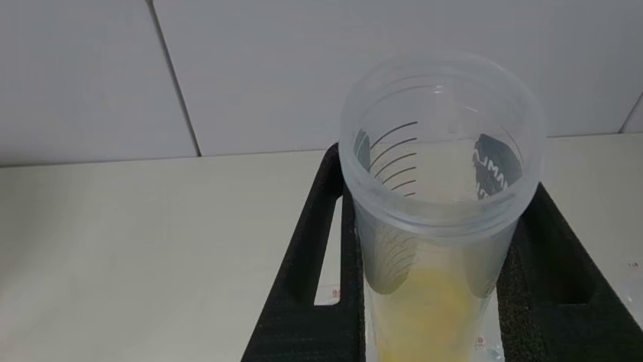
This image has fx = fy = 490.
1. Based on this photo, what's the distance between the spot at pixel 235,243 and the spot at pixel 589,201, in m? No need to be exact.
About 0.31 m, straight-line.
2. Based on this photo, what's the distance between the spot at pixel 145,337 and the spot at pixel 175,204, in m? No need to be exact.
About 0.11 m, straight-line.
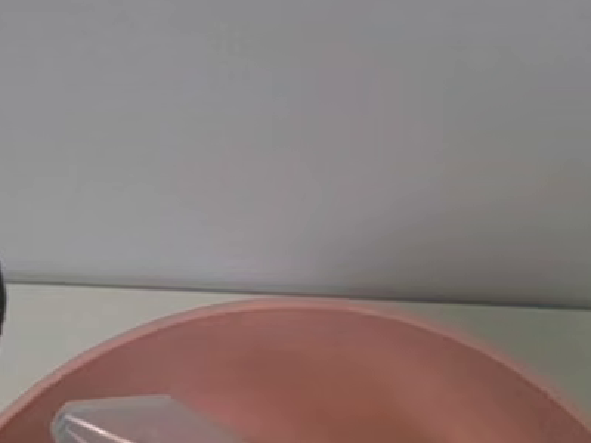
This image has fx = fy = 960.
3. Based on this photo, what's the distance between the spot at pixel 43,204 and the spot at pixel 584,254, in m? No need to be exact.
About 0.17 m, straight-line.
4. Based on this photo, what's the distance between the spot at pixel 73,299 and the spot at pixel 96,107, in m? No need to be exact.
About 0.08 m, straight-line.
